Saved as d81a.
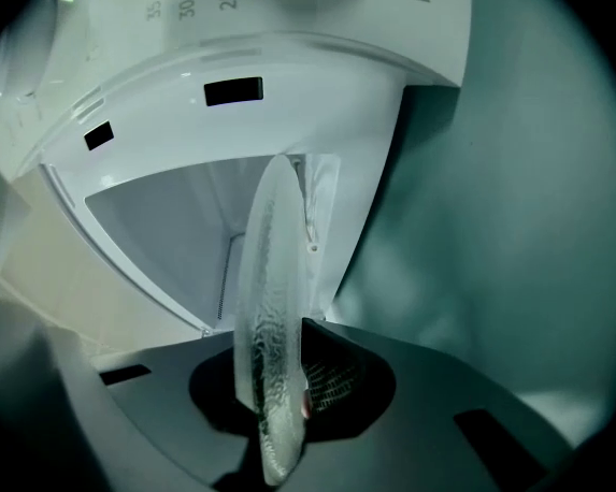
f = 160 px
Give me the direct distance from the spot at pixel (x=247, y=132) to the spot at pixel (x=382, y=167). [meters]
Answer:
0.075 m
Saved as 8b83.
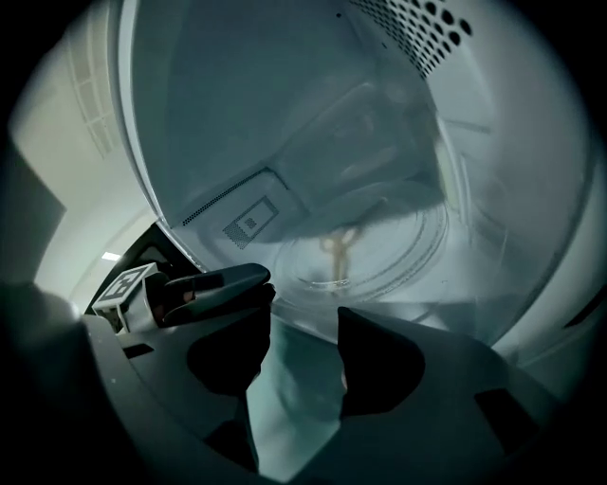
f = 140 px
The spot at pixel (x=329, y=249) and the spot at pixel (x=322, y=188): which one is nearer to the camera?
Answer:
the spot at pixel (x=329, y=249)
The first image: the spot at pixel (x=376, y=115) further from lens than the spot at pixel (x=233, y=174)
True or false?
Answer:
false
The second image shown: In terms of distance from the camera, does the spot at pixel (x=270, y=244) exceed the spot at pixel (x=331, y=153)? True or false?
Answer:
true
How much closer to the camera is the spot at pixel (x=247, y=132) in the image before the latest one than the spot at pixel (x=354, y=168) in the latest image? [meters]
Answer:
0.198 m
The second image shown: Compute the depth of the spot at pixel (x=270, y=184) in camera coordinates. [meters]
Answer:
0.334 m
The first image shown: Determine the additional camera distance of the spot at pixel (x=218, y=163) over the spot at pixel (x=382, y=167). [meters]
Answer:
0.202 m
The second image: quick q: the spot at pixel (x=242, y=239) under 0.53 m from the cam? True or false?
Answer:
true
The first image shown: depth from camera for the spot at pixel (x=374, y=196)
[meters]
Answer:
0.100 m
